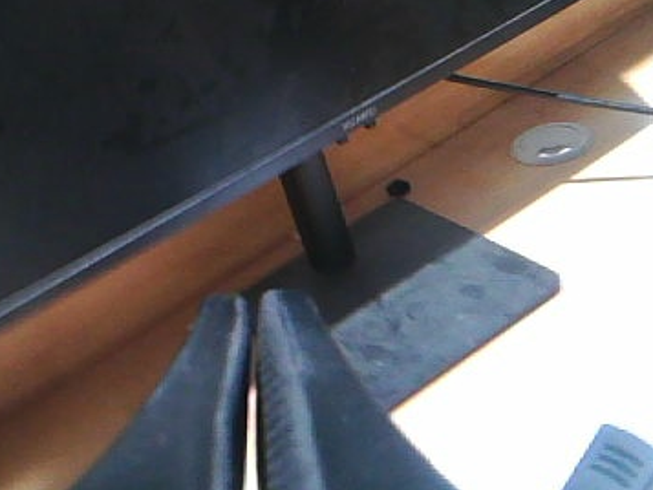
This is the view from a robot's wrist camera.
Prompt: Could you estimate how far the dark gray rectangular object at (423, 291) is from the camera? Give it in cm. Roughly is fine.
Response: around 62 centimeters

